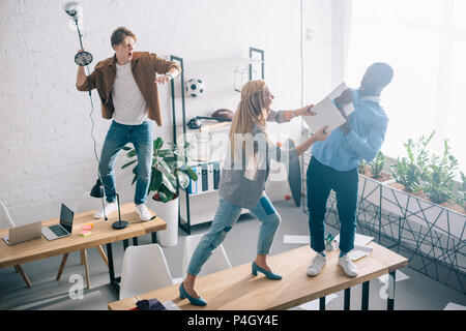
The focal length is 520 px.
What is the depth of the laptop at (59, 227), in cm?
375.4
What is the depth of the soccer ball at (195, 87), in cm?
494.5
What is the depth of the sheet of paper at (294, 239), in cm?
488.3
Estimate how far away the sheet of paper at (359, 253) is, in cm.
333.6
